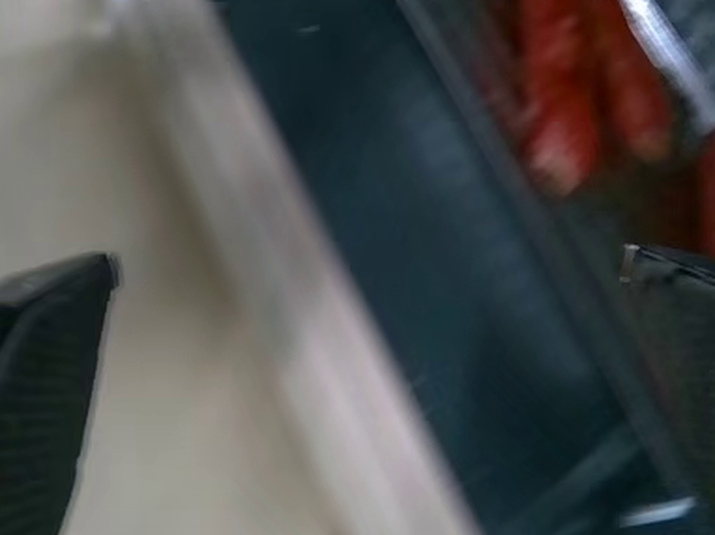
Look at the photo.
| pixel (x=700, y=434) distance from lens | 85 mm |
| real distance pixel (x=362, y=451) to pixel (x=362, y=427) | 6 mm |
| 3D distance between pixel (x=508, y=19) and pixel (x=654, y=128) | 56 mm |
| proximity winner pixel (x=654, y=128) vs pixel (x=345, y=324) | pixel (x=345, y=324) |
